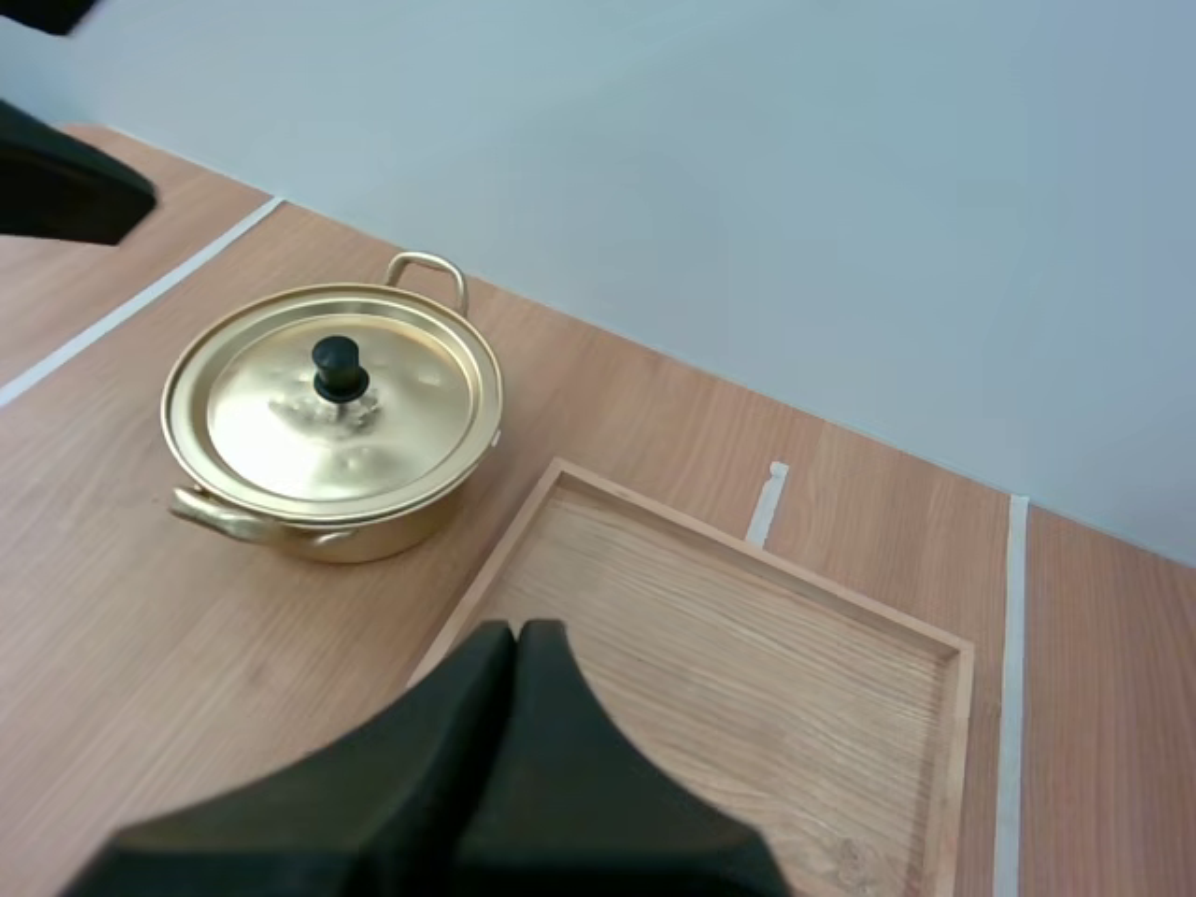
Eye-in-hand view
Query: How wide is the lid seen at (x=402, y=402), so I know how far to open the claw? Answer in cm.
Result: 16.8cm
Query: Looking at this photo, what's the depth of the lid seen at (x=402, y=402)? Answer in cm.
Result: 37.6cm
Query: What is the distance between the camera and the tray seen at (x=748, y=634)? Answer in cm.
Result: 39.6cm
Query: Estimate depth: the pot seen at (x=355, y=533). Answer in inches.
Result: 13.7in
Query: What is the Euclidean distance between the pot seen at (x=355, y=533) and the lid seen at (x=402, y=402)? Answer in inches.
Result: 2.9in
